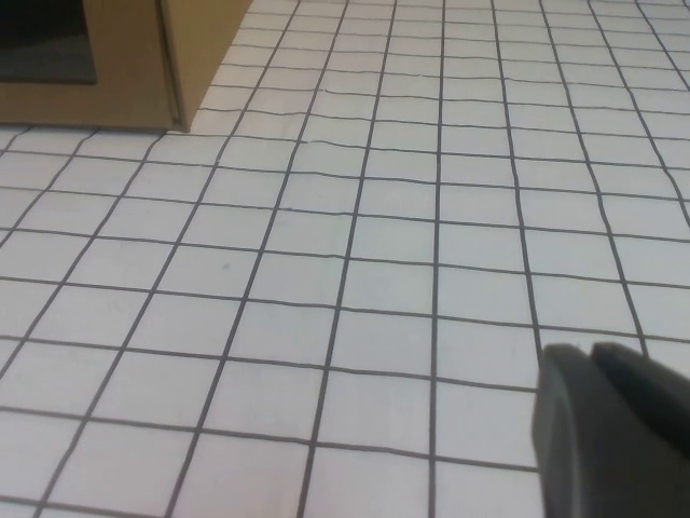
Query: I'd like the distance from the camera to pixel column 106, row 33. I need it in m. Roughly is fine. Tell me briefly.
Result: Pixel column 106, row 33 lies at roughly 0.42 m from the camera.
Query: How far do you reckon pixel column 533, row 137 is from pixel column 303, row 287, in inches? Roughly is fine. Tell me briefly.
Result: The distance of pixel column 533, row 137 from pixel column 303, row 287 is about 9 in.
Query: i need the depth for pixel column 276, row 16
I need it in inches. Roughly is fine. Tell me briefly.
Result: The estimated depth of pixel column 276, row 16 from the camera is 25 in.
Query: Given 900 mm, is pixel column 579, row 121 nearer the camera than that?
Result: yes
